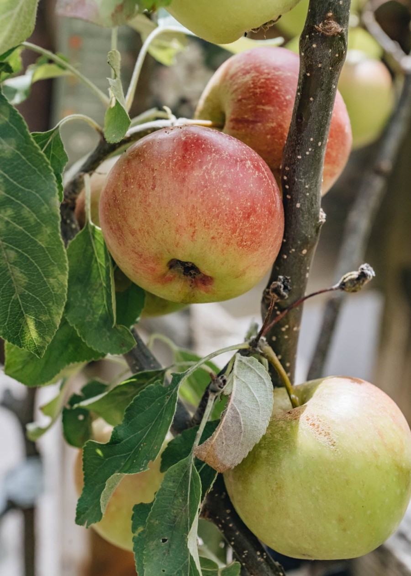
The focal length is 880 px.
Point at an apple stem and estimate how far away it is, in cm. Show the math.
Pixel: (279, 371)
Edge pixels: (262, 342), (298, 405)
Apparent span = √((298 − 262)² + (405 − 342)²) = 73 px
Physical span ≈ 3.0 cm
Distance from the camera = focal length × physical span / apparent span = 880 × 3.0 / 73 = 36.2 cm
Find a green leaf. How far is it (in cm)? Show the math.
Pixel: (126, 448)
Edge pixels: (76, 522), (181, 374)
Apparent span = √((181 − 76)² + (522 − 374)²) = 181 px
Physical span ≈ 7.2 cm
Distance from the camera = focal length × physical span / apparent span = 880 × 7.2 / 181 = 35.0 cm
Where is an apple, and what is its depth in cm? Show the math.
Pixel: (192, 215)
Edge pixels: (108, 175), (276, 253)
Apparent span = √((276 − 108)² + (253 − 175)²) = 185 px
Physical span ≈ 7.1 cm
Distance from the camera = focal length × physical span / apparent span = 880 × 7.1 / 185 = 33.8 cm
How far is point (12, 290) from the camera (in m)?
0.32
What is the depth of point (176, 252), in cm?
33.7
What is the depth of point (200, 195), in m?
0.33
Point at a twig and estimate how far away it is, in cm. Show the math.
Pixel: (150, 362)
Edge pixels: (131, 330), (185, 428)
Apparent span = √((185 − 131)² + (428 − 330)²) = 112 px
Physical span ≈ 5.2 cm
Distance from the camera = focal length × physical span / apparent span = 880 × 5.2 / 112 = 40.9 cm
